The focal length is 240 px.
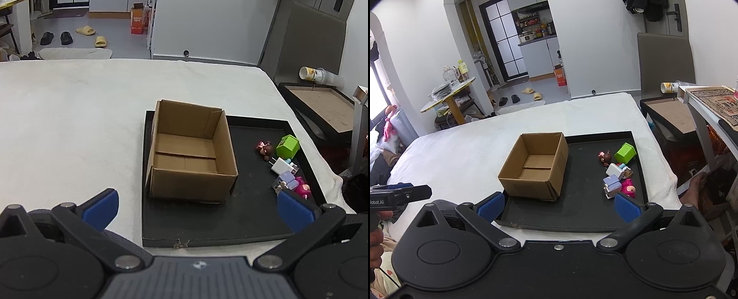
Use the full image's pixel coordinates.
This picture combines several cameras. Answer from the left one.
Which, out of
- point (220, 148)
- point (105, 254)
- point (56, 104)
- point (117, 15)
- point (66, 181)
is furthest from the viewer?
point (117, 15)

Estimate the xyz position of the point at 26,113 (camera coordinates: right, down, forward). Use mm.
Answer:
(-453, -93, 591)

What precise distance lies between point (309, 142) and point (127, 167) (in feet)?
1.70

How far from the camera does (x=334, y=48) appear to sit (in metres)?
0.99

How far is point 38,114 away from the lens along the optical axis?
0.59 meters

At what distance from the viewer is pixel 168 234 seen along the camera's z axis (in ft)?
1.39

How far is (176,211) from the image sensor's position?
0.46 m

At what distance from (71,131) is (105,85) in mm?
231

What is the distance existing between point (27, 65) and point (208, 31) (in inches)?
54.56

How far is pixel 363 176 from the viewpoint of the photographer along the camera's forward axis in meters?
0.82

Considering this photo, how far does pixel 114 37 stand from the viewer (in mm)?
2104

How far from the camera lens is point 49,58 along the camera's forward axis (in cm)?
163.4

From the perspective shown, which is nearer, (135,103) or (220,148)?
(220,148)

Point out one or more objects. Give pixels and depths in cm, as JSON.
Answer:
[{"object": "black tray", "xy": [254, 218], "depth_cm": 47.4}, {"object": "lilac box toy", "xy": [285, 180], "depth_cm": 50.5}, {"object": "green cube", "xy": [288, 144], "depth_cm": 58.1}, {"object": "white bed", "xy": [54, 123], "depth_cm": 58.1}, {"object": "empty cardboard box", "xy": [192, 152], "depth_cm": 56.4}]

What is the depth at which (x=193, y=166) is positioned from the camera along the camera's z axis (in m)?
0.54

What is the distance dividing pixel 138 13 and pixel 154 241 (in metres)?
2.25

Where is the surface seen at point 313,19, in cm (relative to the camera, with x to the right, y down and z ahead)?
(59.5, -59.9, 90.1)
